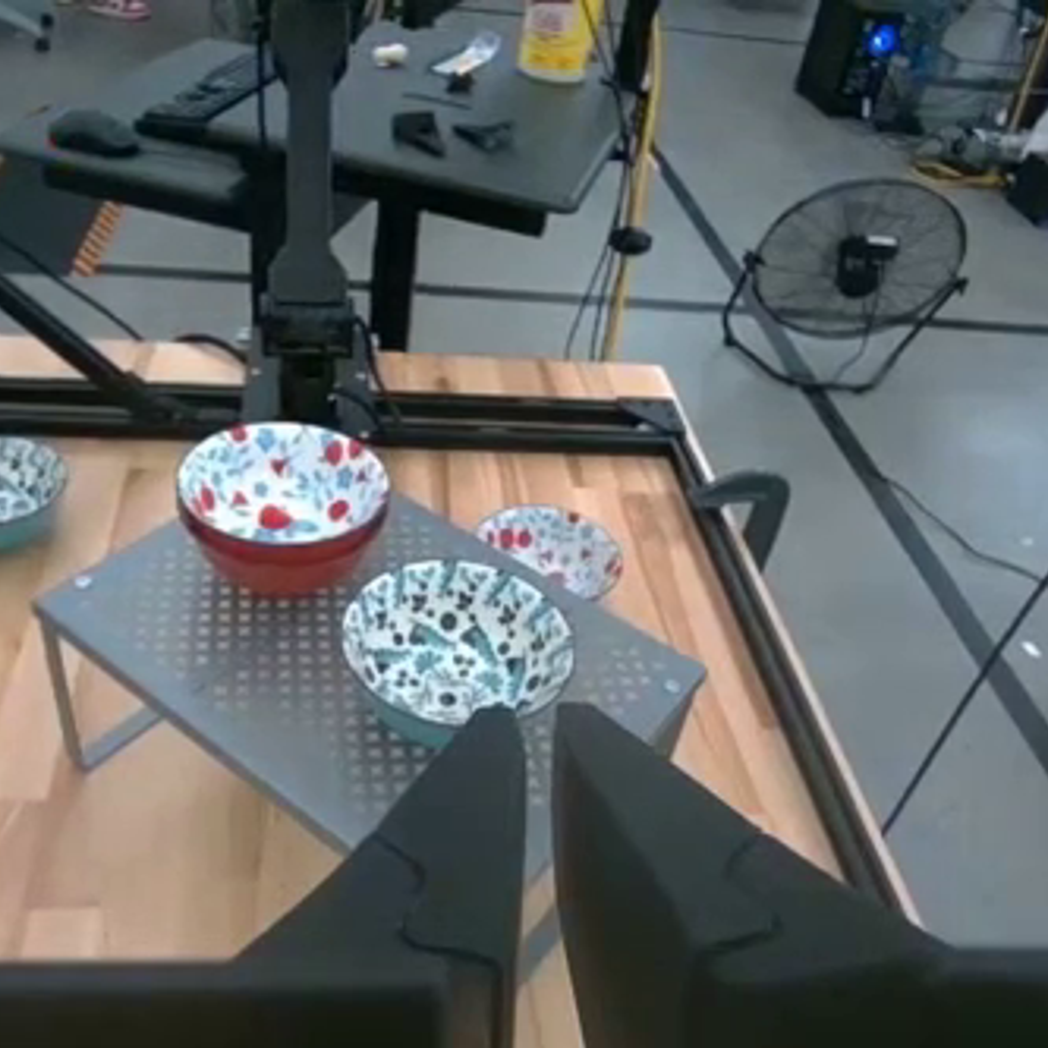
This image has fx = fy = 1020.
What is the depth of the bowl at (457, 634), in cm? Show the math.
Real size: about 11.0 cm
Opposite edges: (360, 680), (554, 606)
Size in pixels = sqrt((554 - 360)^2 + (680 - 606)^2) = 208 px
Distance from the camera = focal length * real size / size in pixels = 1020 * 11.0 / 208 = 53.9 cm
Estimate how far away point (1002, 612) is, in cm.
222.9
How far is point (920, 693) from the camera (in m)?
2.011
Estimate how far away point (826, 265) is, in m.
2.764
